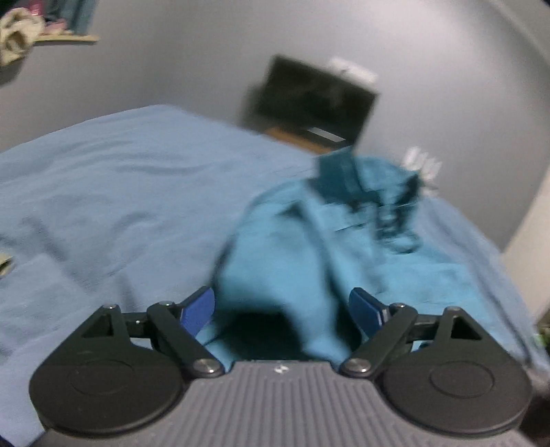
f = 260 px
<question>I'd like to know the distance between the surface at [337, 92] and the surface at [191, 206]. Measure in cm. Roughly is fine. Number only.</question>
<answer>163</answer>
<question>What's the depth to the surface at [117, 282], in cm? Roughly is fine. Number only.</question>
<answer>23</answer>
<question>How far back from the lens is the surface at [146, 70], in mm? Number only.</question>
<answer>1606</answer>
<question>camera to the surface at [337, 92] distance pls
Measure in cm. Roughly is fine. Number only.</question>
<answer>159</answer>
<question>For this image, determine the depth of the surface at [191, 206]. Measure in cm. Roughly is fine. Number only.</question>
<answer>39</answer>
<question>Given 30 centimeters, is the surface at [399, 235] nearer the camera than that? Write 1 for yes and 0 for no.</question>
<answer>0</answer>
